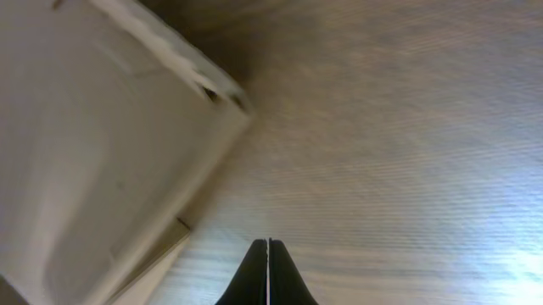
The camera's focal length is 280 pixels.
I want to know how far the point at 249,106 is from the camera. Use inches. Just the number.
6.8
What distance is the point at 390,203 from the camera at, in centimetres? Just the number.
15.7
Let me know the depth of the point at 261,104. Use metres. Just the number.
0.169
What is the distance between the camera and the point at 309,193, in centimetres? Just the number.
17.4
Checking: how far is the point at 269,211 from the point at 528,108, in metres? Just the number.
0.147
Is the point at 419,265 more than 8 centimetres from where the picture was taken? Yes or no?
Yes.
